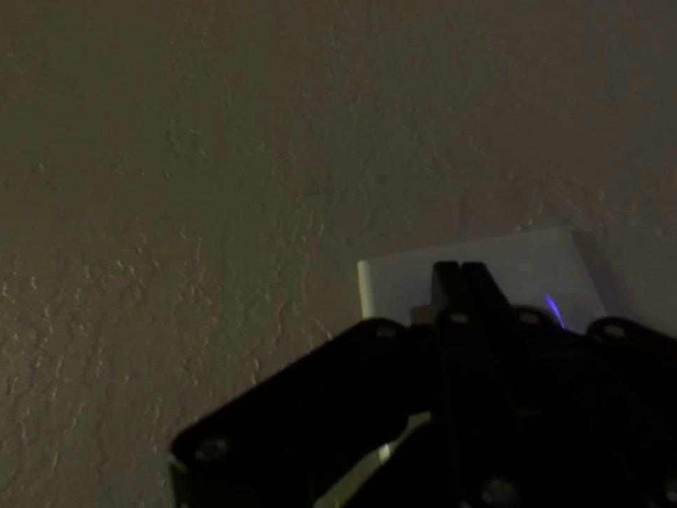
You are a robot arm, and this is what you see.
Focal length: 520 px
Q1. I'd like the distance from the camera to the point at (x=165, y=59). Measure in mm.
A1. Relative to the camera, the point at (x=165, y=59) sits at a depth of 307mm.

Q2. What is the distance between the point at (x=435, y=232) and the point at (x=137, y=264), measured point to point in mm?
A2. The real-world distance between the point at (x=435, y=232) and the point at (x=137, y=264) is approximately 122mm.

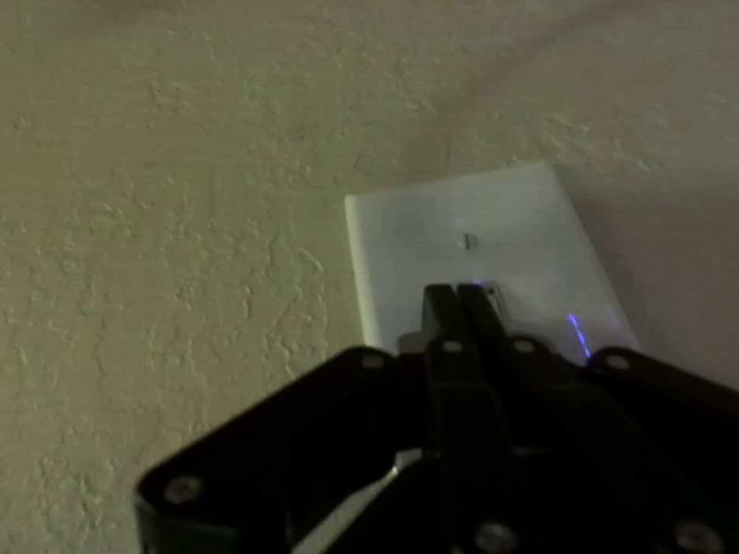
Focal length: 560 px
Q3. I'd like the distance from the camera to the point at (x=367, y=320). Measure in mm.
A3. Relative to the camera, the point at (x=367, y=320) sits at a depth of 185mm.

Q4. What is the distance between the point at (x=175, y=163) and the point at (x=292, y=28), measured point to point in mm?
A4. The real-world distance between the point at (x=175, y=163) and the point at (x=292, y=28) is approximately 102mm.

